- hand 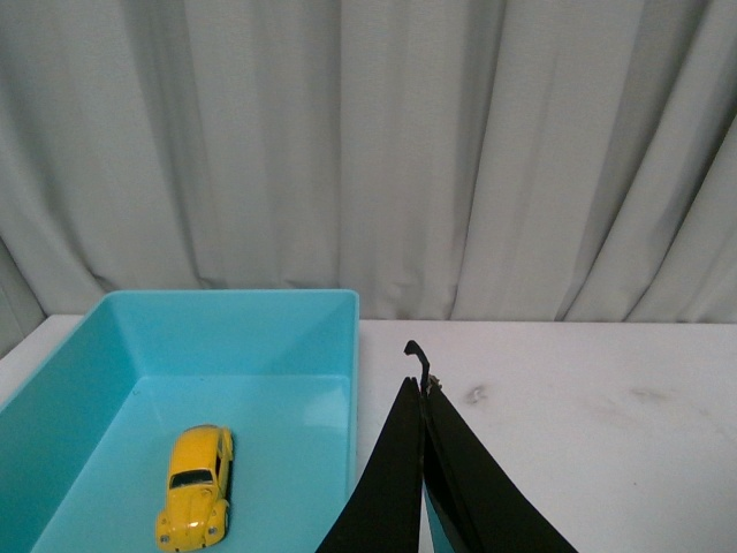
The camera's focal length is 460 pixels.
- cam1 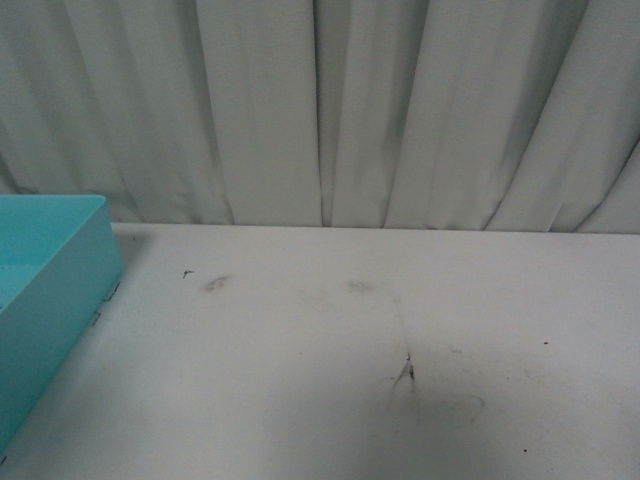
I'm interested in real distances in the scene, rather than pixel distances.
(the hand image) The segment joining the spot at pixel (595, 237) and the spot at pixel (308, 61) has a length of 14 inches.
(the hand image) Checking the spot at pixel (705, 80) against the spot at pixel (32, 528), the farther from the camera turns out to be the spot at pixel (705, 80).
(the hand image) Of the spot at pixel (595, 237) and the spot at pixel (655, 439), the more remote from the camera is the spot at pixel (595, 237).
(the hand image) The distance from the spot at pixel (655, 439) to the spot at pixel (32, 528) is 20 inches.
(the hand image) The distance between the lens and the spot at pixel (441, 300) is 22 inches.
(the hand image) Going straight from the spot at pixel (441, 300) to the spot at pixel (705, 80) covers 13 inches.
